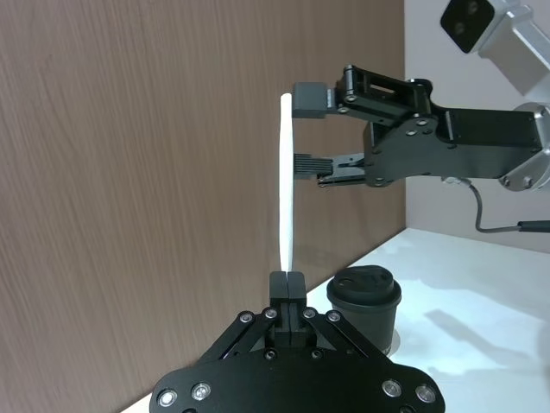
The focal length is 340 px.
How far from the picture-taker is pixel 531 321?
478 mm

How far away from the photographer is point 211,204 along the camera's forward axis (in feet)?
1.457

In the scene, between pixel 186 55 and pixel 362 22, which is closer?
pixel 186 55

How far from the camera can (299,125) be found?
53.5 cm

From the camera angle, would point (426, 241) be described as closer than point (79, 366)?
No

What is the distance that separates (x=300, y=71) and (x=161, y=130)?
0.247 m

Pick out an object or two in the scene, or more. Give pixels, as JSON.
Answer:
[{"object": "straw", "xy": [287, 181]}]

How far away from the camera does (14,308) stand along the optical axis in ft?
1.013

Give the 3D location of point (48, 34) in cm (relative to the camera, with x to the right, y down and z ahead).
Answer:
(-20.1, -15.3, 29.8)

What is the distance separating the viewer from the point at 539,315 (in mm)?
491

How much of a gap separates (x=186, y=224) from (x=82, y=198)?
4.87 inches

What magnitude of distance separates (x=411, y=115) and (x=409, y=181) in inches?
26.55

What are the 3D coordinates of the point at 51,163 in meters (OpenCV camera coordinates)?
(-0.209, -0.040, 0.314)

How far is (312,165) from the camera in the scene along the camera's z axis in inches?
9.75

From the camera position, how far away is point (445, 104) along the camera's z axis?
0.689 m

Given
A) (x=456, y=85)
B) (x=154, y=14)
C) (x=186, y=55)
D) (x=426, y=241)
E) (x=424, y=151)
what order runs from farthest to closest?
(x=426, y=241) → (x=456, y=85) → (x=186, y=55) → (x=154, y=14) → (x=424, y=151)

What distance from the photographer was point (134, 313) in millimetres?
391

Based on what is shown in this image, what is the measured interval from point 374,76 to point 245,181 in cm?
32.0
